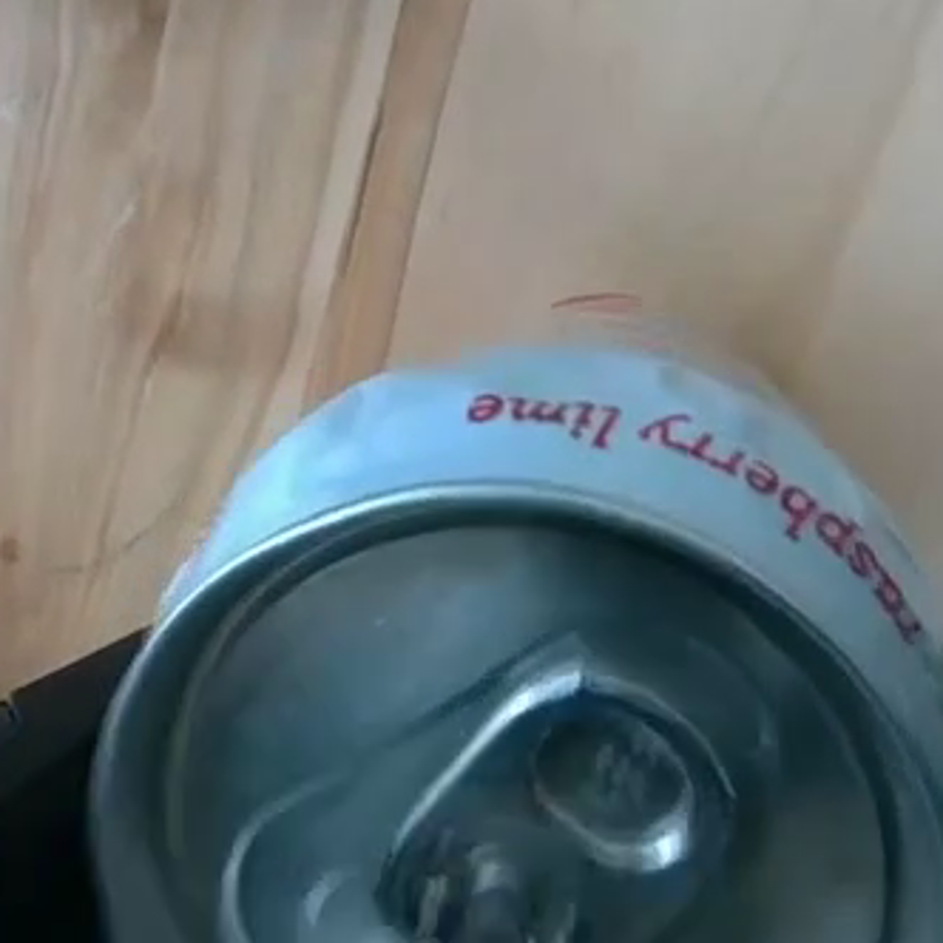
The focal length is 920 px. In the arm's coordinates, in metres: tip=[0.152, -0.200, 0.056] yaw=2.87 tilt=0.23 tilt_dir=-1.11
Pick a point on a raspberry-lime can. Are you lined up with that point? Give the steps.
Raspberry-lime can: pixel (549, 691)
Spot straight below the gripper: (596, 628)
Gap right in the image: about -0.001 m
Gap up in the image: about 0.010 m (measured in the arm's xy plane; from this camera angle, the point appears below the landing spot)
Image right, in the arm's axes = (cos(yaw), sin(yaw)) = (cos(2.87), sin(2.87)) = (-0.963, 0.268)
Image up, in the arm's axes = (-sin(yaw), cos(yaw)) = (-0.268, -0.963)
Move = gap right * image right + gap up * image up = -0.001 * (-0.963, 0.268) + 0.010 * (-0.268, -0.963) = (-0.002, -0.010) m
Target = tip + move = (0.152, -0.200) + (-0.002, -0.010) = (0.150, -0.210) m
Distance to move = sqrt((-0.002)^2 + (-0.010)^2) = 0.010 m
Lined up (within 0.02 m)? 0.010 < 0.02, so yes
